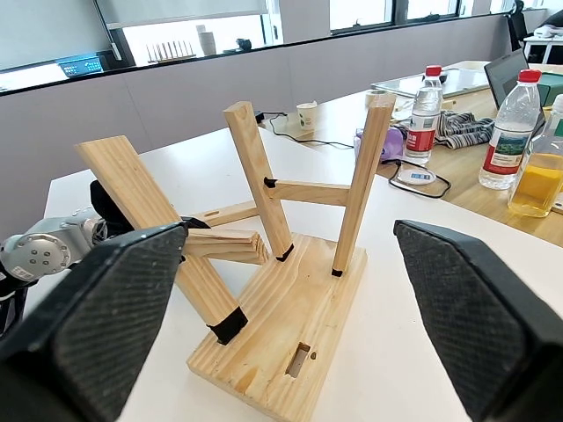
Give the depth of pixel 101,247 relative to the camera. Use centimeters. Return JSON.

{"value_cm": 6.8}

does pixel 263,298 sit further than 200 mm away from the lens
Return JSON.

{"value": true}

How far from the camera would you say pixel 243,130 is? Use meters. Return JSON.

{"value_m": 0.295}

